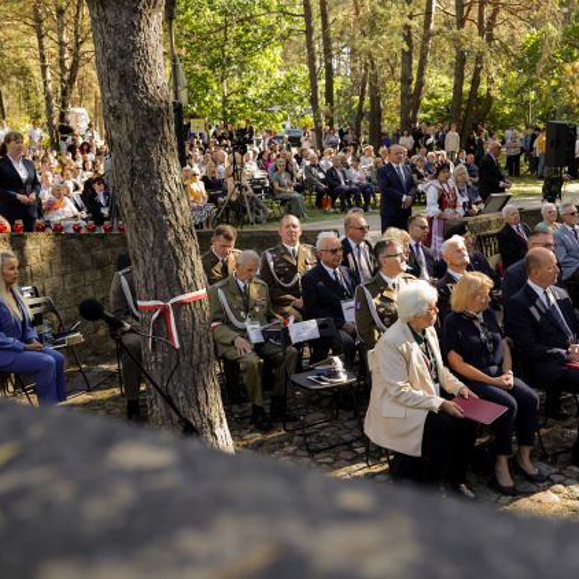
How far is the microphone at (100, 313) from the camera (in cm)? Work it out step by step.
Edges: (81, 301), (121, 332)
True size across the line of sight ≈ 25.1 cm
Size in pixels = √((121 - 81)² + (332 - 301)²) = 51 px
Focal length ≈ 850 px
Distance = focal length × true size / size in pixels = 850 × 25.1 / 51 = 418.3 cm
